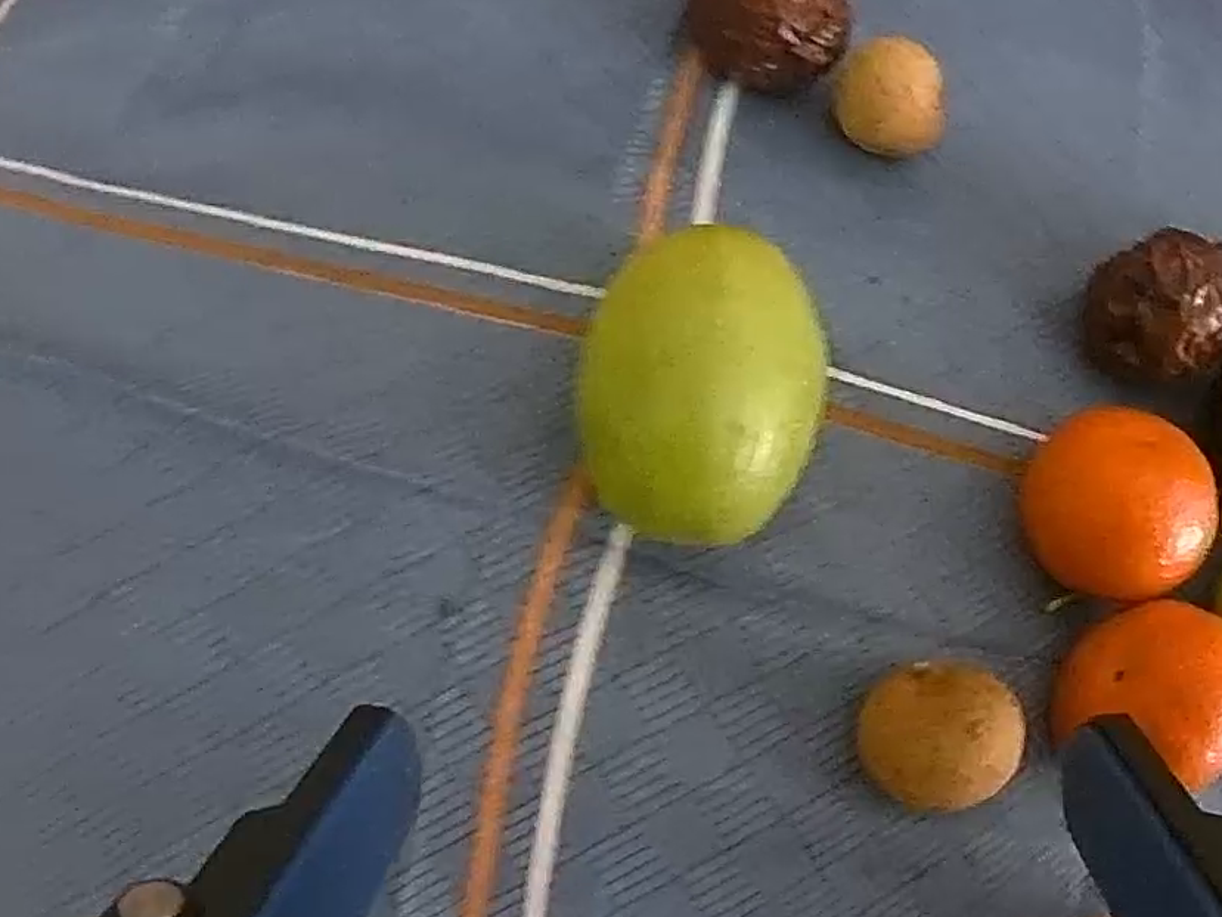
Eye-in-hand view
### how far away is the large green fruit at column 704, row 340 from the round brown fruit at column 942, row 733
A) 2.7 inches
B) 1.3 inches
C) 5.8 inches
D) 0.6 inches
A)

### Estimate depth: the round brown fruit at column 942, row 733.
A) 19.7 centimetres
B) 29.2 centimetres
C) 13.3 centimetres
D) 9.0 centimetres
C)

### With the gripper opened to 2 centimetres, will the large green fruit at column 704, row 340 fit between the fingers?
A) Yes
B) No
B)

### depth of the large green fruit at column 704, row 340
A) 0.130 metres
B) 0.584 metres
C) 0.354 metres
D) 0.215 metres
A)

